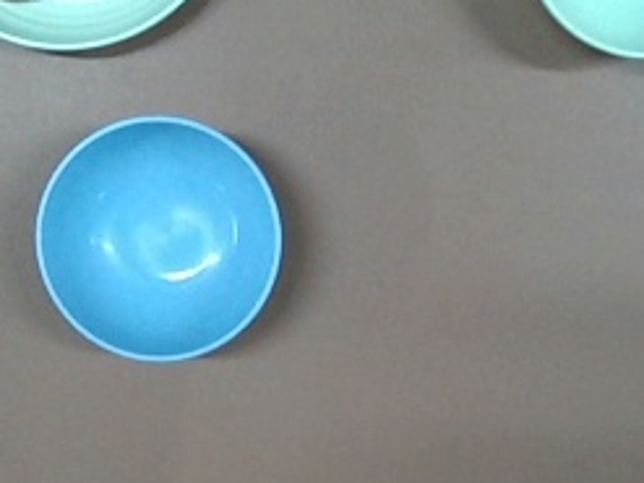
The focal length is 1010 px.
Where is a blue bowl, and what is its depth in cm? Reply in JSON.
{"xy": [157, 228], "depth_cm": 59.4}
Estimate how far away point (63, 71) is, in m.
0.593
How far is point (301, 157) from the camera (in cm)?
59.9
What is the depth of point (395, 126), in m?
0.594
